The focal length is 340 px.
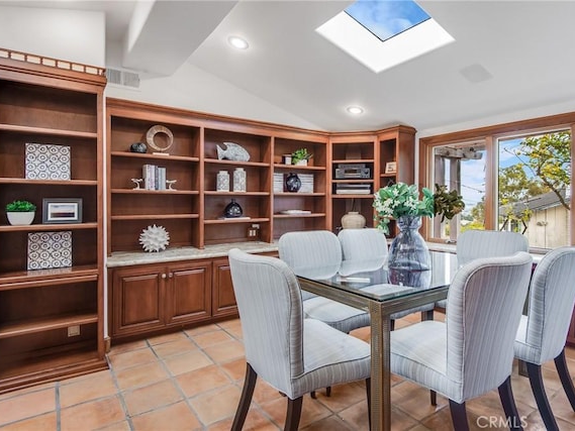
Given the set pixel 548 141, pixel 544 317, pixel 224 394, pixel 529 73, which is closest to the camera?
pixel 544 317

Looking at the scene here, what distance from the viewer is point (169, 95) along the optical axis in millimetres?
3628

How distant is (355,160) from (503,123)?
65.8 inches

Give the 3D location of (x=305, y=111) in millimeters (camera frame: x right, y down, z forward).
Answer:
(230, -1309, 4324)

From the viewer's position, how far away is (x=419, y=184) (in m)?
4.28

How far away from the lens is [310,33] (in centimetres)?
289

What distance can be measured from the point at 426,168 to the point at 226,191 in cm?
248

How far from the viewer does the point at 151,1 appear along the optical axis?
2.29 m

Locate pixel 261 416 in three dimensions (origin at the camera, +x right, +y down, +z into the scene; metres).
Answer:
(-0.15, 1.18, 2.02)

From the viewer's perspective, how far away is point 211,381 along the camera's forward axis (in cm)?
243

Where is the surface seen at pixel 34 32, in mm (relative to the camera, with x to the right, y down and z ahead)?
(-1808, -1311, 2508)

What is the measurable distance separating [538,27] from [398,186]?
1.48 m

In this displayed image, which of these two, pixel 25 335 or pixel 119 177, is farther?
pixel 119 177

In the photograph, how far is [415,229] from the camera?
7.73 feet

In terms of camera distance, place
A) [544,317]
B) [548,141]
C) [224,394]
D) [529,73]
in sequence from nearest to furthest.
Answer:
[544,317] < [224,394] < [529,73] < [548,141]

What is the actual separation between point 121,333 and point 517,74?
159 inches

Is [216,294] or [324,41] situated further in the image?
[216,294]

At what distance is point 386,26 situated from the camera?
3.05 m

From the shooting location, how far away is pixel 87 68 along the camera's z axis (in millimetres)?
2596

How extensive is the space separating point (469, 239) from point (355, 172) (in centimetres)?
183

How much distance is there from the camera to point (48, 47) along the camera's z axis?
2.55 m

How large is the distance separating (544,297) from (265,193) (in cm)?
296
